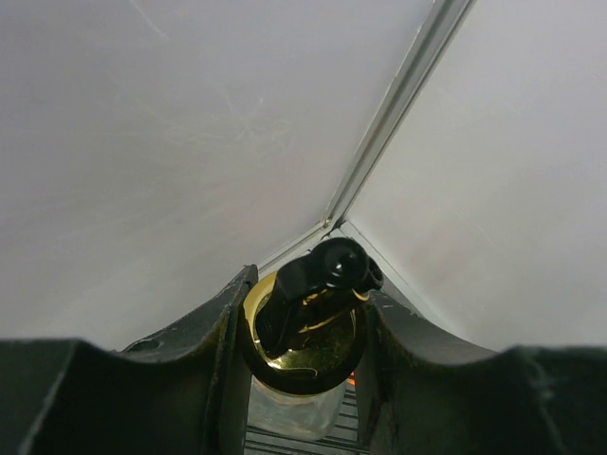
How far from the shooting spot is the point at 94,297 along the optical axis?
382 millimetres

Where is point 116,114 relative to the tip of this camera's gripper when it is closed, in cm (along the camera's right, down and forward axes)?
(-12.0, -9.2, 8.4)

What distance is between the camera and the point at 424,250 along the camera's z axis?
2.088 ft

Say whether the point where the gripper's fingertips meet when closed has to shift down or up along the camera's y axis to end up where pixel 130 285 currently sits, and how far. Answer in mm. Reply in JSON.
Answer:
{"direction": "down", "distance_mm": 45}

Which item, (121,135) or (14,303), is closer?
(121,135)

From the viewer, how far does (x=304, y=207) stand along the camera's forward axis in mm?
626

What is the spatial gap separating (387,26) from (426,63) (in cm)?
9.7

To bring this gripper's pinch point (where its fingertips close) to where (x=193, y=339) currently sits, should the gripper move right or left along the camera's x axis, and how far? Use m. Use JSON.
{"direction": "left", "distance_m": 0.021}

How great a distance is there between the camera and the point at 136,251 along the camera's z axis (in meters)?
0.370

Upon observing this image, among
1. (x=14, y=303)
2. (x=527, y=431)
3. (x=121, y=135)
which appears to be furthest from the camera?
(x=14, y=303)

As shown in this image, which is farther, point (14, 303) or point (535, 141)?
point (535, 141)

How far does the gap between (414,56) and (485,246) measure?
0.283m

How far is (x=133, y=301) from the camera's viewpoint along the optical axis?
0.454m

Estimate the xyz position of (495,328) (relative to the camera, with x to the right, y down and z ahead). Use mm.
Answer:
(303, 163, 601)

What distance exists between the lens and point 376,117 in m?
0.528

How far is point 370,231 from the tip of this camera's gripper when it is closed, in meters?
0.583

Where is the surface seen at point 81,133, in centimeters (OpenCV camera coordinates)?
(-14.0, -5.8, 22.6)

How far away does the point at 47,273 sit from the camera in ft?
0.994

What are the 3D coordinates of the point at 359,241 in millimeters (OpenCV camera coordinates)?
(99, 25, 733)

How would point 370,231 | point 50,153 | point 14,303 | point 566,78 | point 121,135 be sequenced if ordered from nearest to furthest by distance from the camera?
point 50,153 < point 121,135 < point 14,303 < point 566,78 < point 370,231

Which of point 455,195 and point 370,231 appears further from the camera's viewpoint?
point 370,231

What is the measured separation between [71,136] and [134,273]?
8.35 inches

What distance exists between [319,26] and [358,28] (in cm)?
5.7

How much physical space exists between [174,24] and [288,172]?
27.3cm

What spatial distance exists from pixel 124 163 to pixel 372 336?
0.250 meters

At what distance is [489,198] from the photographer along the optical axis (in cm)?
49.5

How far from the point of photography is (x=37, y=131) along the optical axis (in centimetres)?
20.6
